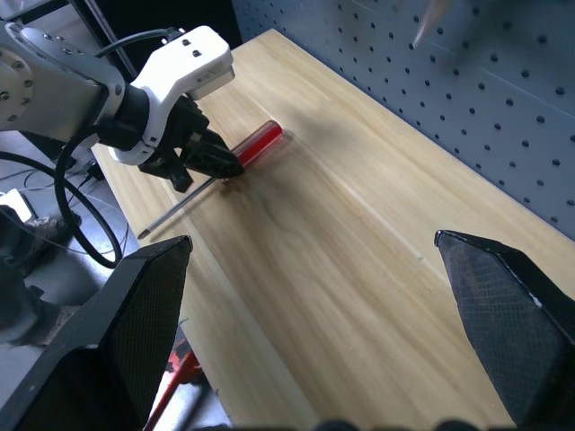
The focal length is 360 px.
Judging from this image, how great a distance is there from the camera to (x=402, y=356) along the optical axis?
0.847 feet

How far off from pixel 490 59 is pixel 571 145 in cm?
8.1

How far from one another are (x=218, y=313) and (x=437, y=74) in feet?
0.898

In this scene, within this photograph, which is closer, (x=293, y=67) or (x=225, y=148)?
(x=225, y=148)

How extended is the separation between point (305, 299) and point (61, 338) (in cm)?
24.1

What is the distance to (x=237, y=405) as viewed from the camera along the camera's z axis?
0.258m

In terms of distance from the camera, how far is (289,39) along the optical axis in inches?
18.92

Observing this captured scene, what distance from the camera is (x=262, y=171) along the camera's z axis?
0.366 meters

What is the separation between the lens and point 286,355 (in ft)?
0.889

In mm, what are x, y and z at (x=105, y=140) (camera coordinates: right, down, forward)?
(-123, -52, 243)

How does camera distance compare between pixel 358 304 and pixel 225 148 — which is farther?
pixel 225 148

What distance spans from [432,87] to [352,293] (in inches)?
7.64

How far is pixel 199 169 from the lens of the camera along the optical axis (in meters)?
0.309

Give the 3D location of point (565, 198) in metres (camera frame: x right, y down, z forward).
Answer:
(0.214, -0.013, 0.264)

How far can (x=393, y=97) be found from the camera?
36.4 cm

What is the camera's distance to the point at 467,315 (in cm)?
8.9

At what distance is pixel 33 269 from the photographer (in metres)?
1.236

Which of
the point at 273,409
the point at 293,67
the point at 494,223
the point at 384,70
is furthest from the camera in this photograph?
the point at 293,67

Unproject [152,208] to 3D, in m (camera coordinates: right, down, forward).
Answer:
(-0.136, -0.007, 0.364)

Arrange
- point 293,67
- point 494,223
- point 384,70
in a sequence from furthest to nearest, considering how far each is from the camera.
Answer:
point 293,67
point 384,70
point 494,223

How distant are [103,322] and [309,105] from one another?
0.381 meters

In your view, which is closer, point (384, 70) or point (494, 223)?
point (494, 223)

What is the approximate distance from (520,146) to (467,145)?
0.162 ft
